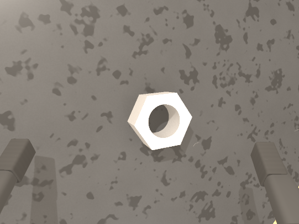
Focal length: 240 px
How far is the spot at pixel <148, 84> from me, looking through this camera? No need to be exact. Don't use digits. fifteen centimetres
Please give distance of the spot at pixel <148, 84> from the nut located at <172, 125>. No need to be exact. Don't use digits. three centimetres
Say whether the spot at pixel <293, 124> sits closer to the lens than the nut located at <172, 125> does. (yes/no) no
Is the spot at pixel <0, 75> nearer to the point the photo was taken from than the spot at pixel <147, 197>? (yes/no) yes
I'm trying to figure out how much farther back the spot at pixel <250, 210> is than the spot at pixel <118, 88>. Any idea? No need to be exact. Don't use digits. five centimetres
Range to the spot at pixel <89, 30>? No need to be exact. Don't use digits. fourteen centimetres
